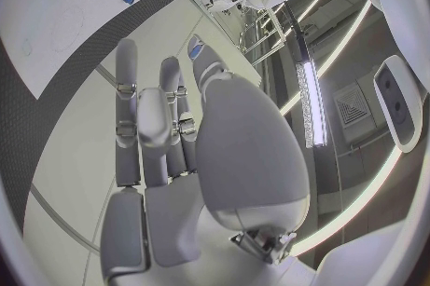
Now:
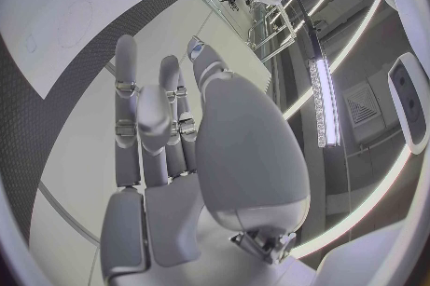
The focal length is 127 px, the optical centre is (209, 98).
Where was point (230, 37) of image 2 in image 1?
[221, 41]
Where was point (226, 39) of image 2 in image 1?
[216, 43]
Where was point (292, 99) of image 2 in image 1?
[282, 101]
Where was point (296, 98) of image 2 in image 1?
[286, 100]
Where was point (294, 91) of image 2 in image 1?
[284, 94]
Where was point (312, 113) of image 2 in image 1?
[301, 115]
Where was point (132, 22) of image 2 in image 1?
[122, 27]
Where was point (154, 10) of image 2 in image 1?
[144, 15]
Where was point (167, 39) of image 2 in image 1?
[158, 42]
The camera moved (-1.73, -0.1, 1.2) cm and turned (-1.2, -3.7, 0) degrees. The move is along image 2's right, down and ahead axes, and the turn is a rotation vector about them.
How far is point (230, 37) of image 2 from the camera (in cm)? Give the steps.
Same point in image 1: (221, 41)
Lens distortion: too large to triangulate
Estimated depth ≈ 137.0 cm
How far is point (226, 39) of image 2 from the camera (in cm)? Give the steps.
Same point in image 1: (216, 43)
Lens distortion: too large to triangulate
Estimated depth ≈ 137.1 cm
